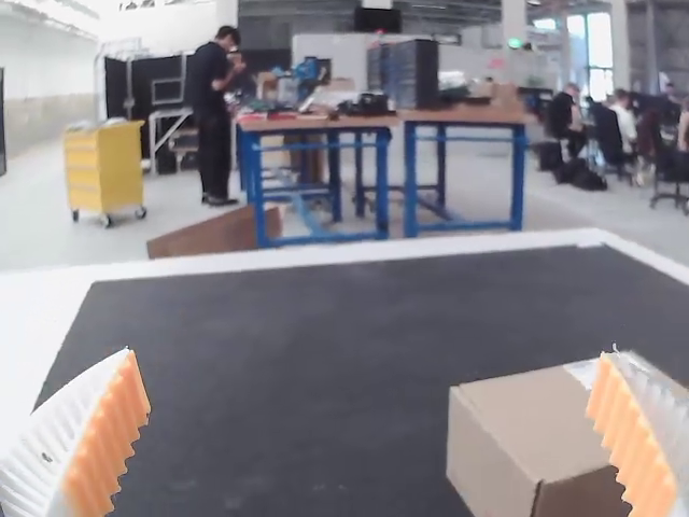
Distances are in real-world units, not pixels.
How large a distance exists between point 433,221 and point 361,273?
2.876 metres

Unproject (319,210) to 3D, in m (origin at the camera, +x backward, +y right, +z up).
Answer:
(-4.679, -0.411, 0.463)

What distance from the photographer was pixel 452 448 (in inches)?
17.12

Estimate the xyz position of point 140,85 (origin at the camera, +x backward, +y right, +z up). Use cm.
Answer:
(-690.8, -302.0, 240.2)

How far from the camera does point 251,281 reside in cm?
91.8

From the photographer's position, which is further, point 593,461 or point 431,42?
point 431,42

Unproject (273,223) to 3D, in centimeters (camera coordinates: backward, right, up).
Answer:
(-334.5, -55.3, 26.0)

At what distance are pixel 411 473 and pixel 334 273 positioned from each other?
53.0 centimetres

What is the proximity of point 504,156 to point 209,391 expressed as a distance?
712.0 cm

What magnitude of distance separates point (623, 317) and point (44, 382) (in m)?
0.762

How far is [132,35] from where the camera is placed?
7039 millimetres

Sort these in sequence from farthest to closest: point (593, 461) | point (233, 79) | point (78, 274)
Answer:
point (233, 79)
point (78, 274)
point (593, 461)

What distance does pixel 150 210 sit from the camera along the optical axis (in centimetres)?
507.1

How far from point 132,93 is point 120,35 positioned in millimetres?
1039

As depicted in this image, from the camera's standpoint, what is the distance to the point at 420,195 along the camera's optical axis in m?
4.557

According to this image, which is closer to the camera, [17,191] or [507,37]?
[17,191]

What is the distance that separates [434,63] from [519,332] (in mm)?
2540

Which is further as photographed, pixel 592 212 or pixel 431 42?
pixel 592 212

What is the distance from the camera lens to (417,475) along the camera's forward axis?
17.88 inches

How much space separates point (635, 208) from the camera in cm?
529.7

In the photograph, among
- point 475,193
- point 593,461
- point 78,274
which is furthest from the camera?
point 475,193

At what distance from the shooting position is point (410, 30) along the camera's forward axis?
25.512ft

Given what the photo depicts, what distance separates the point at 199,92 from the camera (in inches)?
187.33
